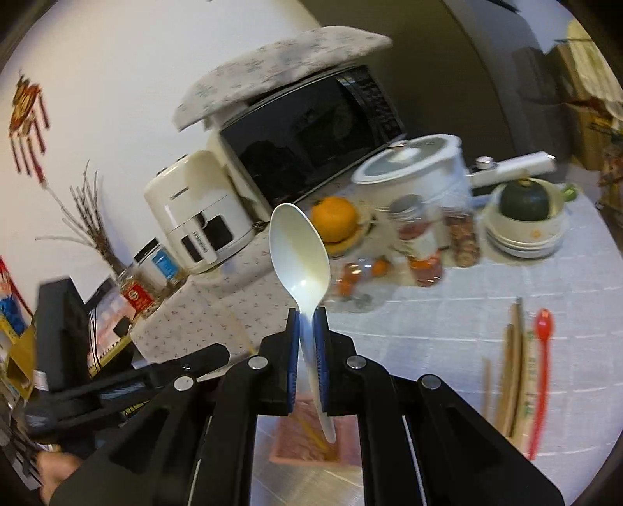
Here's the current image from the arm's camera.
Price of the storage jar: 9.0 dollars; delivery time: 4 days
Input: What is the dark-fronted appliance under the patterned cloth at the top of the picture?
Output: A microwave oven
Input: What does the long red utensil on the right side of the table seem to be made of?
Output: It seems to be made of plastic.
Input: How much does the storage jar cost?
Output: 9.0 dollars
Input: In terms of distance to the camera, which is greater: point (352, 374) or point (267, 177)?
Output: Point (267, 177).
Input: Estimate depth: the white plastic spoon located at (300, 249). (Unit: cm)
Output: About 13.1 centimetres.
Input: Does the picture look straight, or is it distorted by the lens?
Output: It has a curved, wide-angle distortion and the scene looks tilted.
